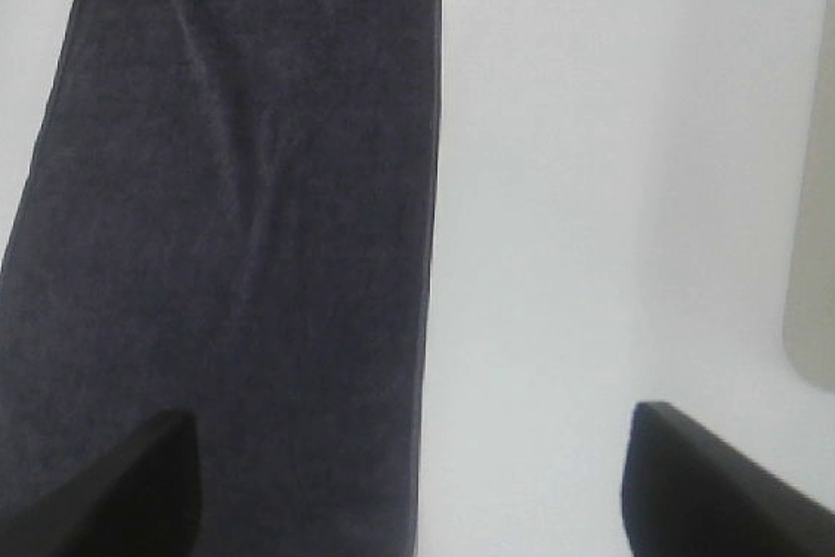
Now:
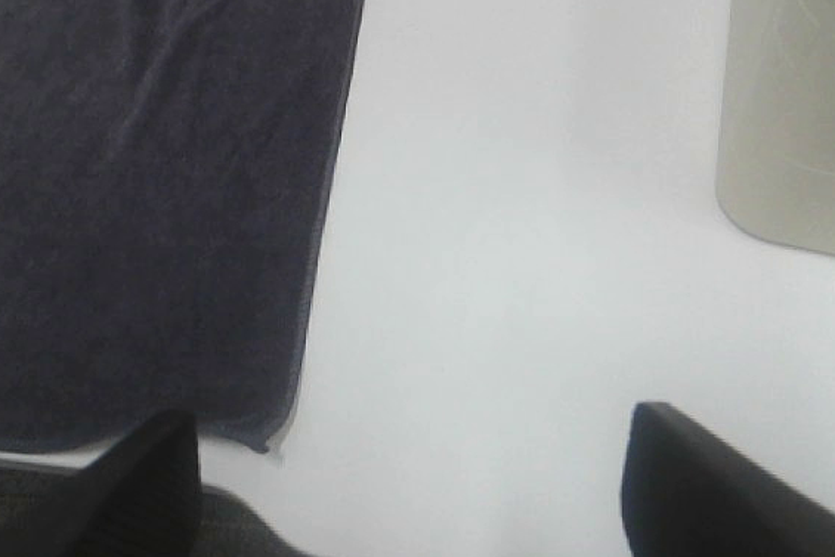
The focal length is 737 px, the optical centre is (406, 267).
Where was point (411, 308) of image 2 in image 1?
[501, 454]
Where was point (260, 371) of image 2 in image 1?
[383, 518]
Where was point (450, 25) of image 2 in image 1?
[522, 146]
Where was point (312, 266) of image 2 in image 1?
[415, 416]
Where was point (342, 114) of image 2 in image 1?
[428, 254]
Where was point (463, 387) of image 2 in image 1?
[547, 530]
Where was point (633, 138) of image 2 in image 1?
[698, 271]
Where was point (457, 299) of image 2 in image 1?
[539, 445]
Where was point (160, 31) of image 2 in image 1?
[259, 172]
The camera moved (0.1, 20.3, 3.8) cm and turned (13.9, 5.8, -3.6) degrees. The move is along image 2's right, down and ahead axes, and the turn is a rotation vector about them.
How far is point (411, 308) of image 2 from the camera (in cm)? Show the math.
Match in image 1: (501, 454)
Lens distortion: small
Without the rotation = (501, 454) rotated by (-13.9, -5.8, 3.6) degrees = (412, 663)
Shift in y = 663 - 308 = 355 px
Pixels from centre = 663 - 267 = 396 px
Depth = (focal length * move down - pixels from centre * move ahead) / shift = (737 * 20.3 - 396 * 3.8) / 355 = (14961.1 - 1504.8) / 355 = 13456.3 / 355 = 37.9 cm
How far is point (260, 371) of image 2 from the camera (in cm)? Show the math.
Match in image 1: (383, 518)
Lens distortion: small
Without the rotation = (383, 518) rotated by (-13.9, -5.8, 3.6) degrees = (276, 739)
Shift in y = 739 - 371 = 368 px
Pixels from centre = 739 - 267 = 472 px
Depth = (focal length * move down - pixels from centre * move ahead) / shift = (737 * 20.3 - 472 * 3.8) / 368 = (14961.1 - 1793.6) / 368 = 13167.5 / 368 = 35.8 cm
